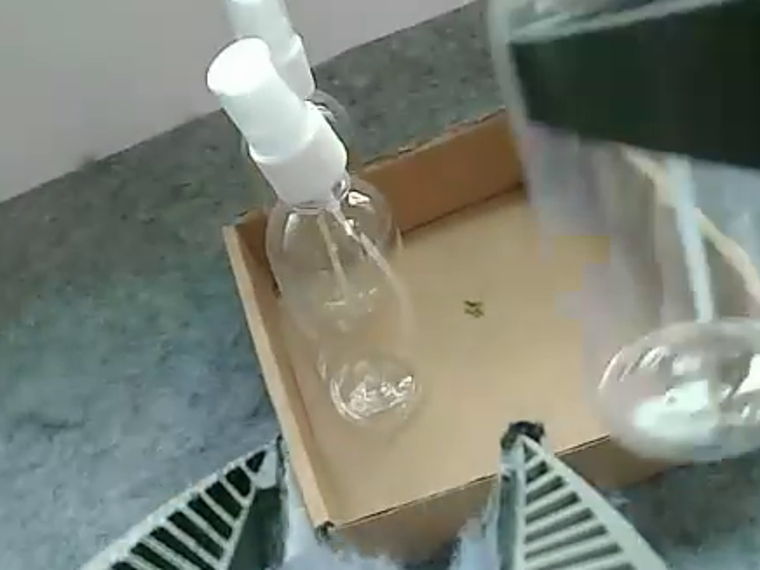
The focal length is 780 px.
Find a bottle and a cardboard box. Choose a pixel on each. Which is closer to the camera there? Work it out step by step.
Bottle: at (332, 237), depth ≈ 22.7 cm
Cardboard box: at (471, 359), depth ≈ 29.9 cm
Depths: 22.7 < 29.9
Closer: bottle
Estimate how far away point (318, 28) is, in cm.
45.1
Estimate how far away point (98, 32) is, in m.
0.418
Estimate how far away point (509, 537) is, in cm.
10.4
